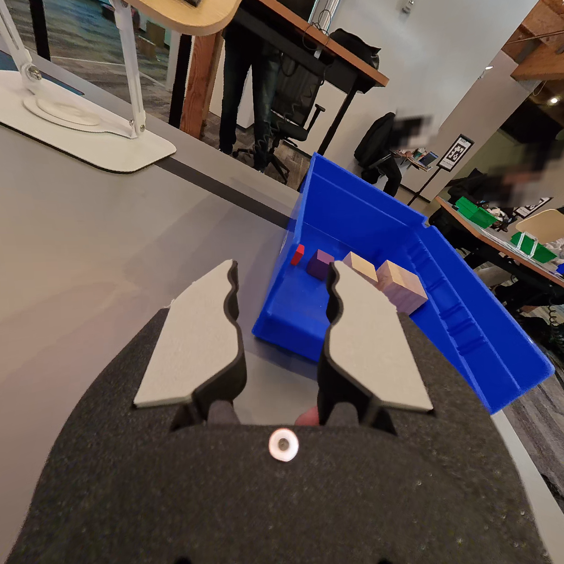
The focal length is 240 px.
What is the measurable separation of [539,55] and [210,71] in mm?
6635

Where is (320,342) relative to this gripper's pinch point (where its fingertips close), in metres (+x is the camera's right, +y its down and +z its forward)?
(0.029, 0.056, 0.036)

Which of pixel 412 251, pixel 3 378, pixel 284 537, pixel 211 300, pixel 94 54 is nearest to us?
pixel 284 537

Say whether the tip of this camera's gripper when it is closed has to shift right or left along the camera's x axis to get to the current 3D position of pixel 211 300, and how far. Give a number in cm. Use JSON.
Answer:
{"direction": "left", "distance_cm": 2.9}

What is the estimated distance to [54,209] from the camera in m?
0.21

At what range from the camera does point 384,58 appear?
128.48 inches

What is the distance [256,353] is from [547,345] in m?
4.03

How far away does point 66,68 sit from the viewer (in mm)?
2263

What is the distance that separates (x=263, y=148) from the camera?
214.9cm

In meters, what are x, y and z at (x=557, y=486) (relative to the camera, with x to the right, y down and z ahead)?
(1.497, 1.108, 1.285)

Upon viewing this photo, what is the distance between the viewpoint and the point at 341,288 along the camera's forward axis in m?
0.10

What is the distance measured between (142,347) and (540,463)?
2.24m

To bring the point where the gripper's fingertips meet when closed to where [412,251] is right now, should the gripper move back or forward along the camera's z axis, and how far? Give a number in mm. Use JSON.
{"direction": "forward", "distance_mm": 223}

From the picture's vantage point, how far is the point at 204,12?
8.70 inches

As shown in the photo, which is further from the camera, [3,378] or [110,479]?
[3,378]

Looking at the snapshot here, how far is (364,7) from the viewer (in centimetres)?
299.7

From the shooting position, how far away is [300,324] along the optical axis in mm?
175

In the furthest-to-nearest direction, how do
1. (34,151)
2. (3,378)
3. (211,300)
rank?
1. (34,151)
2. (3,378)
3. (211,300)

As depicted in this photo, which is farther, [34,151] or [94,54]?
[94,54]

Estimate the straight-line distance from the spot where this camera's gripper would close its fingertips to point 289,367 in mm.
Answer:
99

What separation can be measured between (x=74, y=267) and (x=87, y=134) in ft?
0.77

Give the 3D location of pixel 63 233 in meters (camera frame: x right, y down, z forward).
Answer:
(-0.179, -0.040, 0.194)

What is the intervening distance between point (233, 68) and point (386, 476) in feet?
8.12

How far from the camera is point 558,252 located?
6.844ft

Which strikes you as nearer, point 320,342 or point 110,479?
point 110,479

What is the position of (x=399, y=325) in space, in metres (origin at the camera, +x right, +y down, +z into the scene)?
(0.042, 0.016, 0.084)

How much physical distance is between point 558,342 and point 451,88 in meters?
3.59
